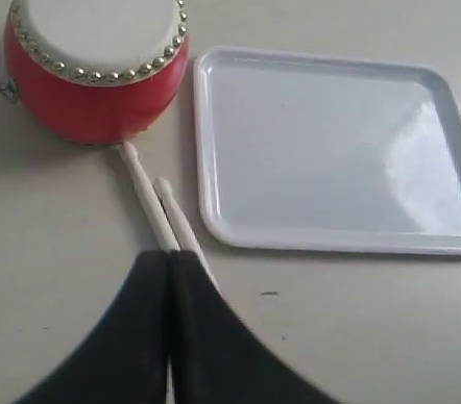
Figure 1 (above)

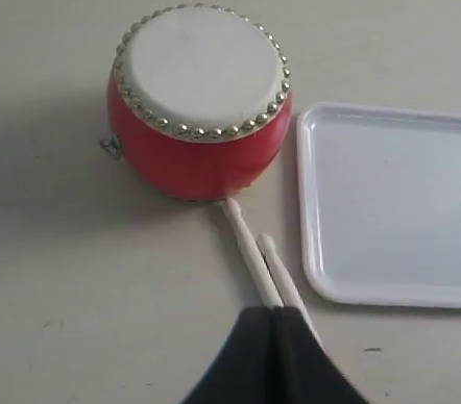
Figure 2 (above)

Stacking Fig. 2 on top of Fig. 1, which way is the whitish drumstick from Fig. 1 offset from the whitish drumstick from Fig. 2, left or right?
left
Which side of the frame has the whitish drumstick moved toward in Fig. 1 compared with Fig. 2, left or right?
left
